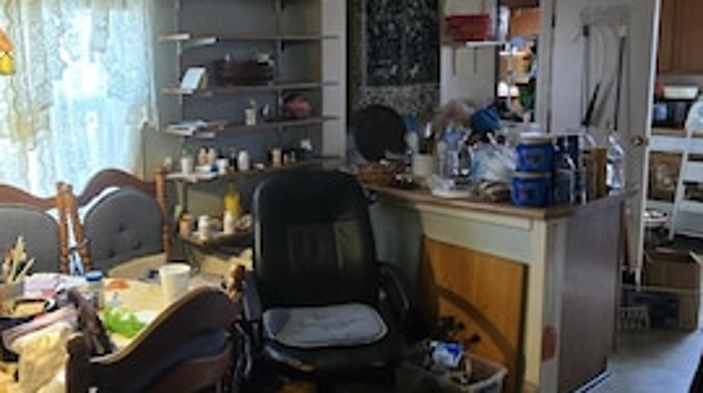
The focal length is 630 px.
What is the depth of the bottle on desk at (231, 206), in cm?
309.6
